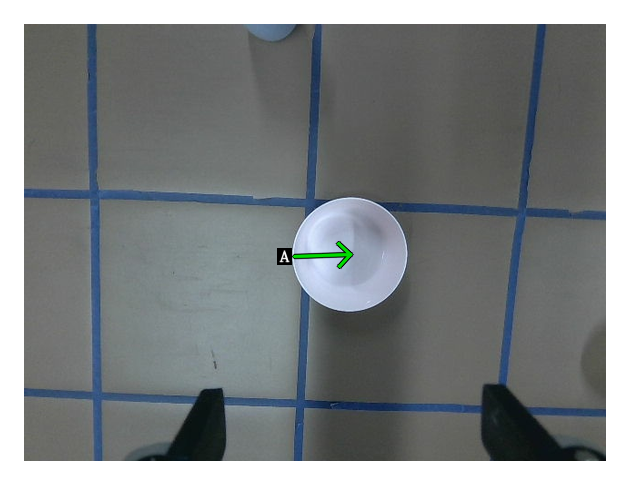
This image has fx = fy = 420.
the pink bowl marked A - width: 12 centimetres
